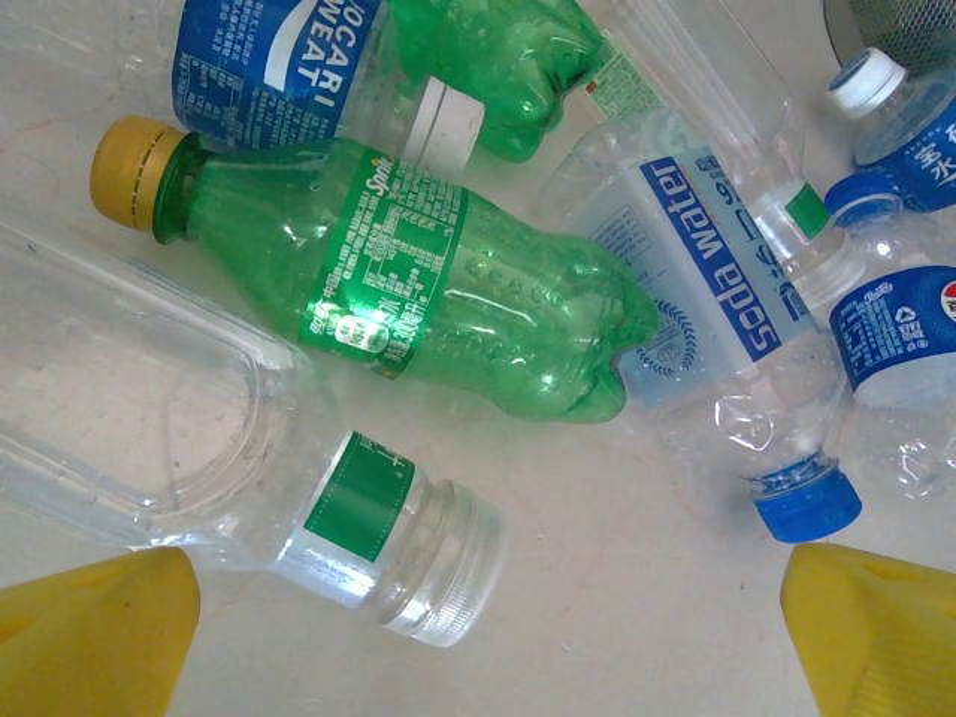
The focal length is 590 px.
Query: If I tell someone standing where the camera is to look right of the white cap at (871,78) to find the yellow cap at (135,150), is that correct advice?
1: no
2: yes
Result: 1
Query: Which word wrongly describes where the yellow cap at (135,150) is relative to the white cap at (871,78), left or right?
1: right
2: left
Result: 1
